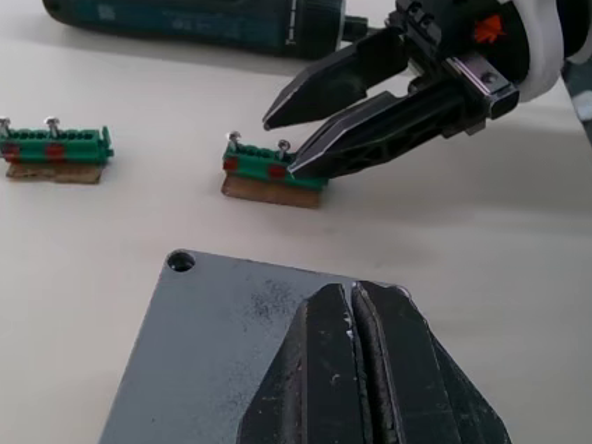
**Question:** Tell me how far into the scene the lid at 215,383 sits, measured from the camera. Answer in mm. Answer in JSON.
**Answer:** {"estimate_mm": 133}

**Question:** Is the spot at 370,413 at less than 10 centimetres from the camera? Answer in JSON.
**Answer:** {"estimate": true}

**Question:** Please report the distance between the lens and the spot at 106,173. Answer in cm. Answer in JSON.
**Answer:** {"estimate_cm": 26.1}

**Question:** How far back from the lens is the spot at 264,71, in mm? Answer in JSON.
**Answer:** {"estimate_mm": 321}

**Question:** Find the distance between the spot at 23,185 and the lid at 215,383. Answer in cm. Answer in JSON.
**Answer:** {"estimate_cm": 16.8}

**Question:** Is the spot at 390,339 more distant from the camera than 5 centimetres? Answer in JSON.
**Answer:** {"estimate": true}

